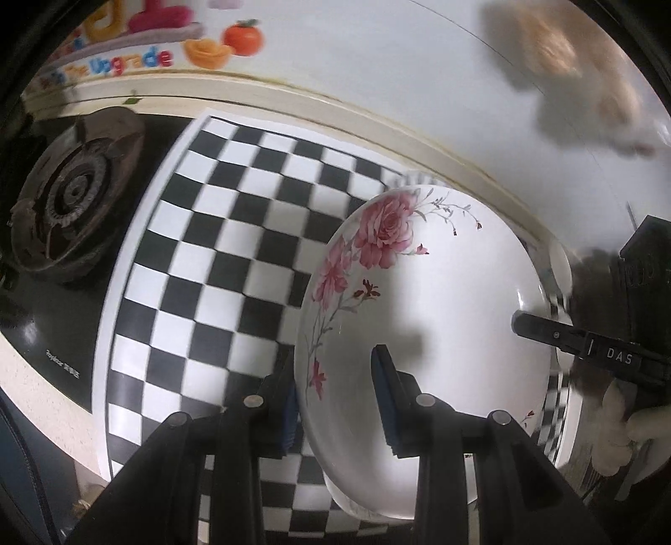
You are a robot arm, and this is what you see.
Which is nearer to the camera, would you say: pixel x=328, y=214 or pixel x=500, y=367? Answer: pixel x=500, y=367
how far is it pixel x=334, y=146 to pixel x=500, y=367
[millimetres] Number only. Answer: 342
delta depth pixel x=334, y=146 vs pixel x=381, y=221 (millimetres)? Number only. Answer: 205
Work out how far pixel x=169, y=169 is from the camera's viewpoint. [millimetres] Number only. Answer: 241
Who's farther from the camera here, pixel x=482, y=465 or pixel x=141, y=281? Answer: pixel x=141, y=281
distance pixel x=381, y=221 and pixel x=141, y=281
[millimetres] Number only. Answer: 248
